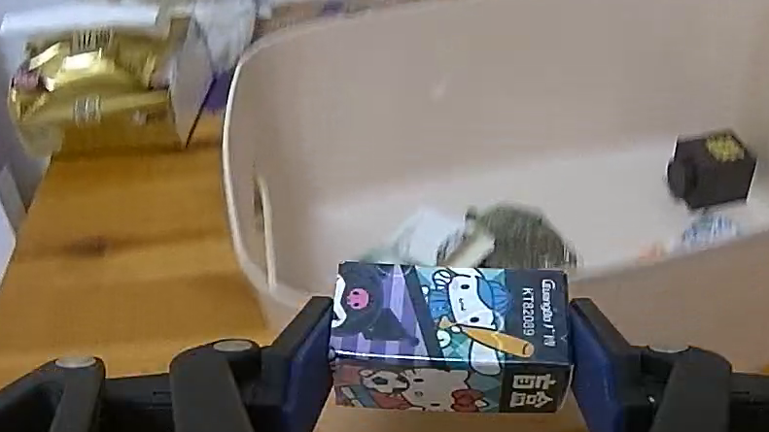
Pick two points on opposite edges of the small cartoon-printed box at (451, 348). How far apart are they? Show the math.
Actual span ~ 3.0 cm
Opposite edges: (448, 412), (455, 265)
Span in pixels = sqrt((455 - 448)**2 + (412 - 265)**2) = 147 px
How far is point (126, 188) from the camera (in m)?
0.446
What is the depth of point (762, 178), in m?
0.408
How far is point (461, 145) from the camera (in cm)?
41.6
